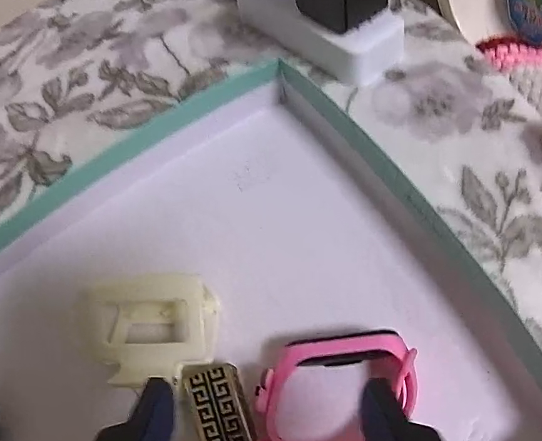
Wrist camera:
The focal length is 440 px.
<question>Report the depth value at the point at (500, 337).
A. 0.152 m
B. 0.254 m
C. 0.422 m</question>
<answer>A</answer>
<question>Report the depth value at the point at (377, 257).
A. 0.189 m
B. 0.322 m</question>
<answer>A</answer>
<question>Report the depth value at the point at (350, 320).
A. 0.084 m
B. 0.177 m
C. 0.374 m
D. 0.040 m</question>
<answer>B</answer>
<question>Report the depth value at the point at (455, 77).
A. 0.335 m
B. 0.239 m</question>
<answer>B</answer>
<question>Report the depth value at the point at (140, 368).
A. 0.157 m
B. 0.299 m</question>
<answer>A</answer>
